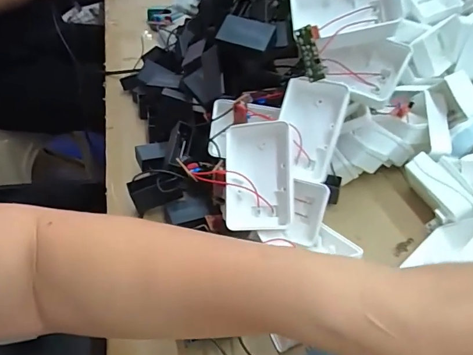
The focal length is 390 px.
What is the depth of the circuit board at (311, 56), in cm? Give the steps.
Opposite edges: (304, 26), (314, 81)
Physical span ≈ 4.8 cm
Apparent span = √((314 − 304)² + (81 − 26)²) = 56 px
Depth = focal length × physical span ÷ apparent span = 390 × 4.8 ÷ 56 = 33.4 cm
